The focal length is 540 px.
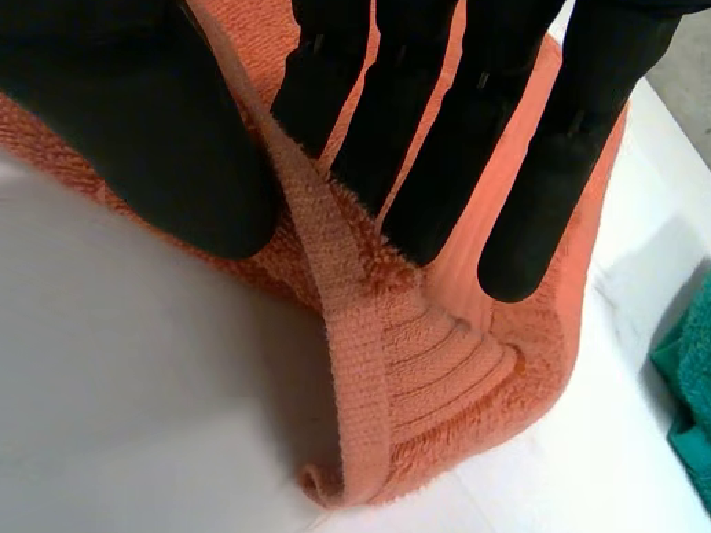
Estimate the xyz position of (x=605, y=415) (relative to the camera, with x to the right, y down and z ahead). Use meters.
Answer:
(0.106, 0.063, 0.229)

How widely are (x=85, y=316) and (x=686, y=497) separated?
0.260 m

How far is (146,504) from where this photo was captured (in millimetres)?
111

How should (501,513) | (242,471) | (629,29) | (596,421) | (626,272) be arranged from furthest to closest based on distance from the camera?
(626,272), (596,421), (501,513), (242,471), (629,29)

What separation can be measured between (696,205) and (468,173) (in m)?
0.428

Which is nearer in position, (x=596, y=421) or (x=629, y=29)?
(x=629, y=29)

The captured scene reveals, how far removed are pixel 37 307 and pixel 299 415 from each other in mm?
67

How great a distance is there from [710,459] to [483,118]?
213 millimetres

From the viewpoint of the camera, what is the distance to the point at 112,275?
126mm

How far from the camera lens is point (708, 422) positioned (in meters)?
0.239

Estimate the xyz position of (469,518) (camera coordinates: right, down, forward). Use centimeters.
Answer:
(3.4, 7.6, 16.0)

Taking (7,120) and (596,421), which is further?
(596,421)

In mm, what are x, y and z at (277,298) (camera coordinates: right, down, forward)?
(-22, 9, 149)

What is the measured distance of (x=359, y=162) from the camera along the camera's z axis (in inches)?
5.19

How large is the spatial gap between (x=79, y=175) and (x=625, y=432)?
0.756ft

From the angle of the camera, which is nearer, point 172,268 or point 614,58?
point 614,58

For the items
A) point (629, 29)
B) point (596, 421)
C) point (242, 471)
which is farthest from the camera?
point (596, 421)

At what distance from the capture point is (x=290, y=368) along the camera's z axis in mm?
144

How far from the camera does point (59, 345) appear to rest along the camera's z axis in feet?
0.373

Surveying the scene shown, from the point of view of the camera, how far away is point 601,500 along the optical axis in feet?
0.666

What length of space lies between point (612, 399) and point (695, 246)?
230 millimetres

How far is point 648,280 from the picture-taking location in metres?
0.323

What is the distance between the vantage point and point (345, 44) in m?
0.126
